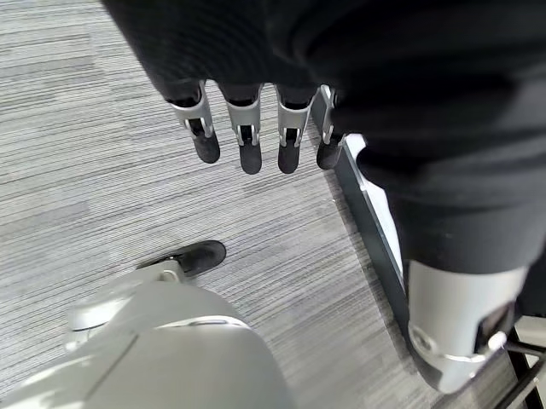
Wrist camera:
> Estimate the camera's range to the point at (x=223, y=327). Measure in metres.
Looks like 0.150 m.
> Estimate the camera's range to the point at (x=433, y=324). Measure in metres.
Looks like 0.079 m.
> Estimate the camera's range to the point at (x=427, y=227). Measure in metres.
Looks like 0.063 m.
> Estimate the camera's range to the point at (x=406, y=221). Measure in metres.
Looks like 0.068 m.
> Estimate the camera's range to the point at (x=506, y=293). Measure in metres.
Looks like 0.065 m.
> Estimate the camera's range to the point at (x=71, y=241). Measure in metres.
Looks like 0.490 m.
